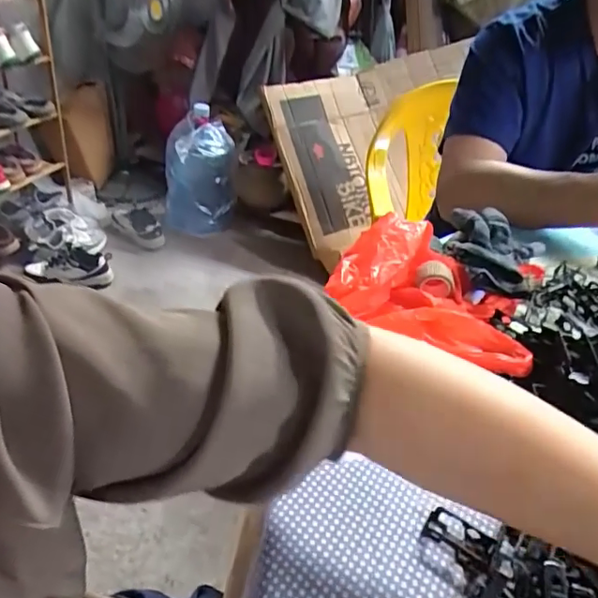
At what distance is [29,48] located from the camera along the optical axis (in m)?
1.924

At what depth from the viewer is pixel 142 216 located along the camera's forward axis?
2248mm

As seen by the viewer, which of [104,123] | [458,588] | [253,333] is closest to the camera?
[253,333]

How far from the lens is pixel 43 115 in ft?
6.970

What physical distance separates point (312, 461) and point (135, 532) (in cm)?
104.5

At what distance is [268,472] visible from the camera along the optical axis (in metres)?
0.266

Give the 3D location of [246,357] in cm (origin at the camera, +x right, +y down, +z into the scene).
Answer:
(-2.5, 2.9, 25.5)

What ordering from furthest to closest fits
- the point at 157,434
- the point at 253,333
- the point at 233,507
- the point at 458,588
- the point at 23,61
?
the point at 23,61 → the point at 233,507 → the point at 458,588 → the point at 253,333 → the point at 157,434

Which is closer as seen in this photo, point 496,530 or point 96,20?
point 496,530

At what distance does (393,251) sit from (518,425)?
29.8cm

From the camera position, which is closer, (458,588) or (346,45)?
(458,588)

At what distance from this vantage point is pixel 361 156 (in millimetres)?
2311

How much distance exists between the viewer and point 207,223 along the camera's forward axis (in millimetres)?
2377

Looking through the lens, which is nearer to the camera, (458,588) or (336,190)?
(458,588)

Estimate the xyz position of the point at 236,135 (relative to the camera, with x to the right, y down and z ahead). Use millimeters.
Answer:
(-311, -816, 2605)

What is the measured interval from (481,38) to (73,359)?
89.6 centimetres

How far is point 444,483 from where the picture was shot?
0.272 metres

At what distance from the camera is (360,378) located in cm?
26.4

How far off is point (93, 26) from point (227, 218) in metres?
0.953

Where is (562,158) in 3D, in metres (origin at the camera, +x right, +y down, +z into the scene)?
(0.475, -0.252, 0.940)

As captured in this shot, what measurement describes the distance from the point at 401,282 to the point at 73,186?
2.366 meters

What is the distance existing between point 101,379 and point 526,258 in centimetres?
50.5

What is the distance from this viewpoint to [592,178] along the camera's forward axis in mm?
620
